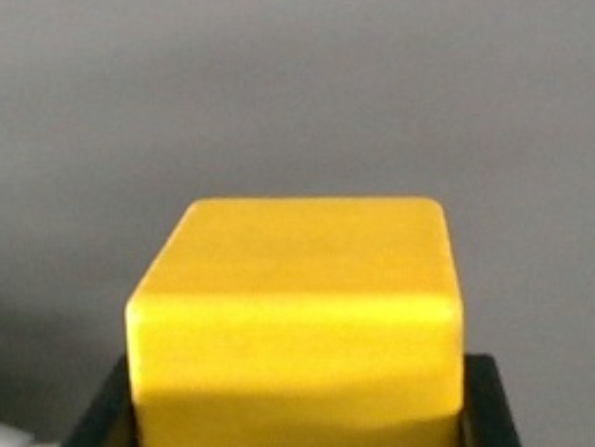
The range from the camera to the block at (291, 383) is 13.8 cm.
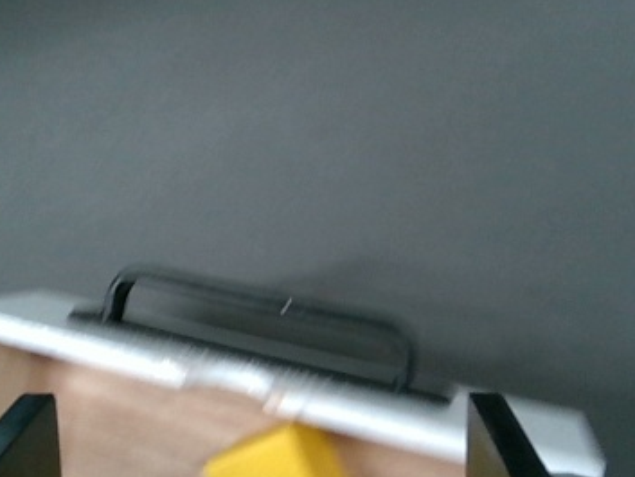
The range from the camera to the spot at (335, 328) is 48.4 cm.
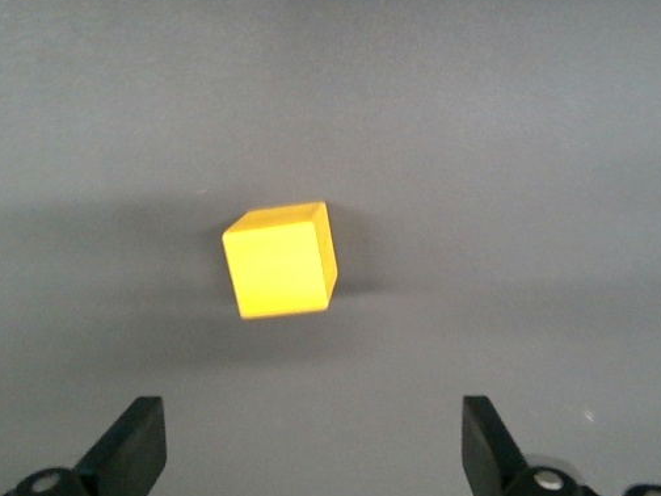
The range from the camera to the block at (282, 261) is 26.5 cm.
